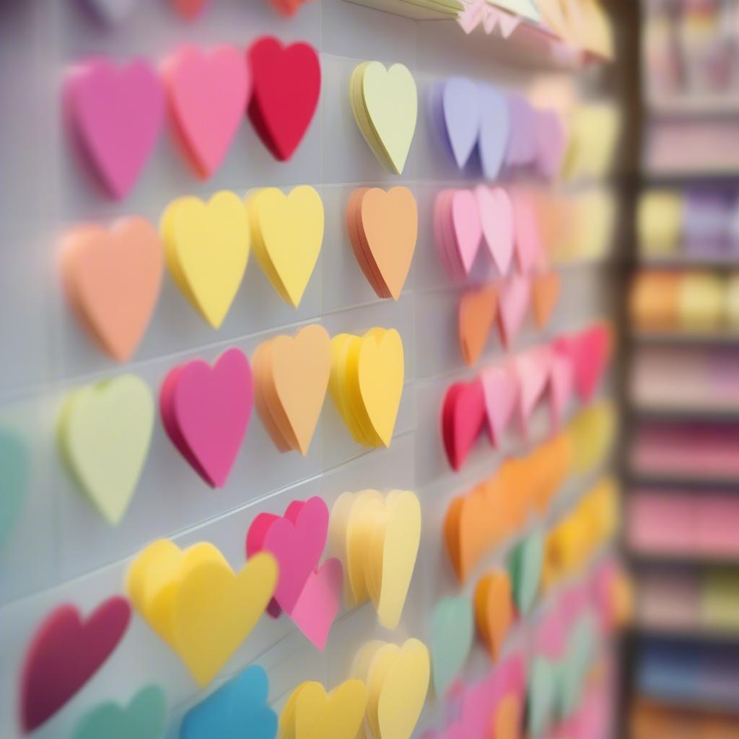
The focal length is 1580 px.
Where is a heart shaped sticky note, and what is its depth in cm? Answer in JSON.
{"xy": [107, 439], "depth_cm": 77.3}
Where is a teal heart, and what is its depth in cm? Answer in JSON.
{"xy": [450, 639], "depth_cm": 115.9}
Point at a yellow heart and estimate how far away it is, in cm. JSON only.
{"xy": [201, 601], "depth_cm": 82.5}
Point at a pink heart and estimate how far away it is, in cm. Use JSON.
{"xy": [116, 118], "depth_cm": 76.3}
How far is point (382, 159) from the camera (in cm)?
99.5
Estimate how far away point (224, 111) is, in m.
0.83
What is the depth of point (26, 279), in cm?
74.0
